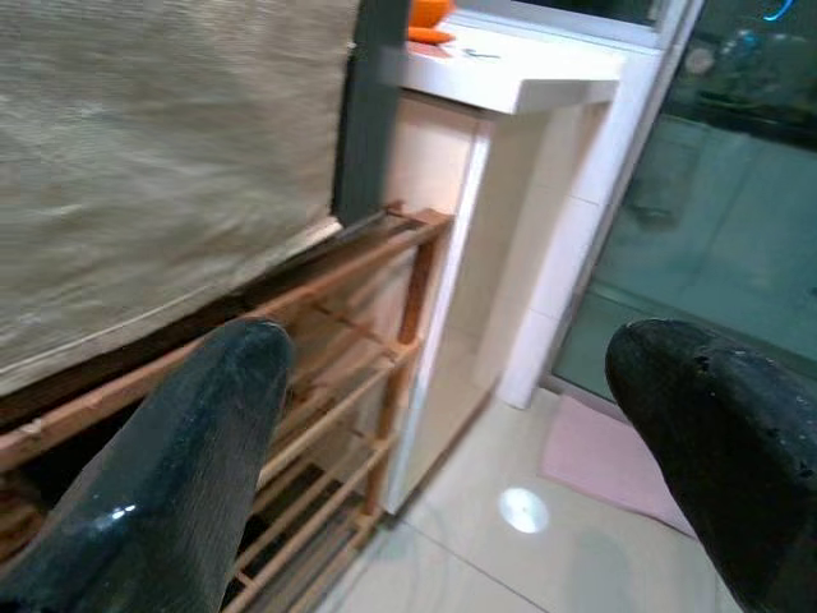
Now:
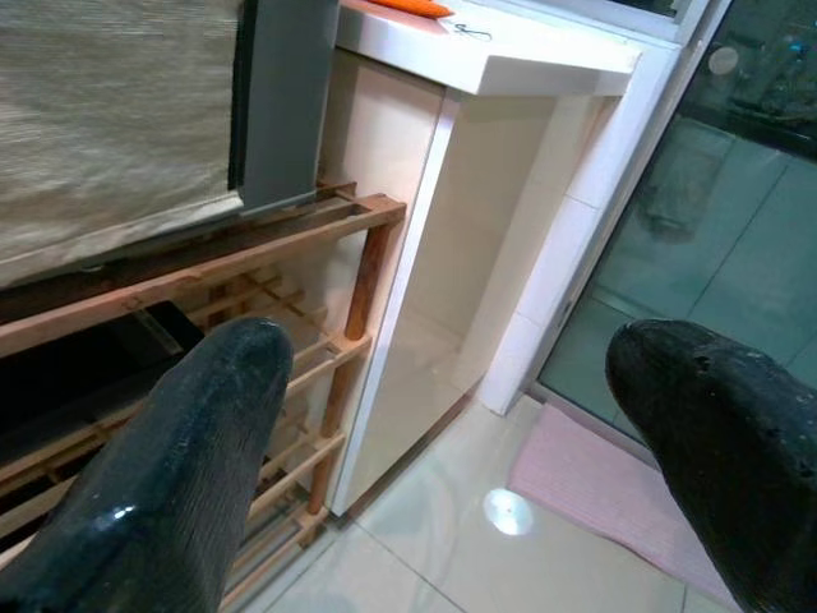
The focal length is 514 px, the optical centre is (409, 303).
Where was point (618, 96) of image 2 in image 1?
[608, 101]
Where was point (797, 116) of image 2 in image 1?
[762, 103]
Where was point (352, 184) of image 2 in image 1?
[399, 203]
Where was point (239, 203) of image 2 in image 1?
[338, 227]
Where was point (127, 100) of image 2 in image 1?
[275, 149]
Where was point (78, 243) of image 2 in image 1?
[239, 272]
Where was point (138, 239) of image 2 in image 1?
[274, 265]
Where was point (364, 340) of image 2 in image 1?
[416, 344]
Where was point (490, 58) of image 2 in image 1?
[523, 81]
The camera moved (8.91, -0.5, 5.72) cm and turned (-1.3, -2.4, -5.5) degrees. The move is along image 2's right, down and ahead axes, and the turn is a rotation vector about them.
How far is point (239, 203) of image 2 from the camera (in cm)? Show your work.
In image 1: (338, 227)
Lens distortion: small
With the camera's turn undone = (338, 227) rotated by (1.3, 2.4, 5.5) degrees = (368, 210)
Parallax in x = 368 − 239 = 129 px
Pixels from centre = 368 − 409 = -41 px
Depth = (focal length × move right − pixels from centre × move ahead) / parallax = (514 × 8.91 − (-41) × 5.72) / 129 = (4579.74 − (-234.52)) / 129 = 4814.26 / 129 = 37.3 cm
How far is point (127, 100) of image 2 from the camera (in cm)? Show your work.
In image 1: (275, 149)
Lens distortion: small
With the camera's turn undone = (275, 149) rotated by (1.3, 2.4, 5.5) degrees = (313, 127)
Parallax in x = 313 − 127 = 186 px
Pixels from centre = 313 − 409 = -96 px
Depth = (focal length × move right − pixels from centre × move ahead) / parallax = (514 × 8.91 − (-96) × 5.72) / 186 = (4579.74 − (-549.12)) / 186 = 5128.86 / 186 = 27.6 cm
